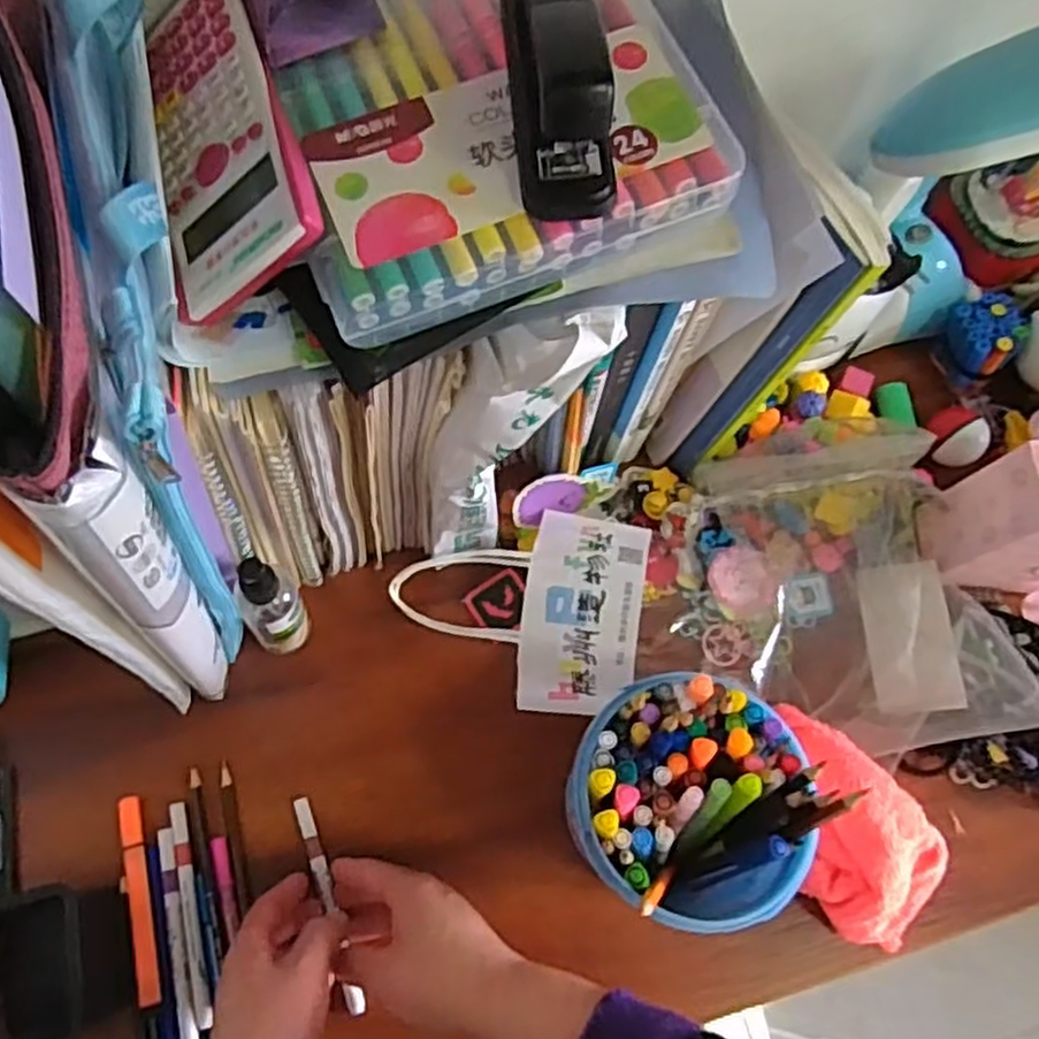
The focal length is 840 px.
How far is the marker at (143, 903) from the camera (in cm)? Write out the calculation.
Edges: (127, 796), (149, 1009)
Physical size across the view: about 13.6 cm
Apparent size = sqrt((149 - 127)^2 + (1009 - 796)^2) = 214 px
Depth = focal length * physical size / apparent size = 840 * 13.6 / 214 = 53.4 cm
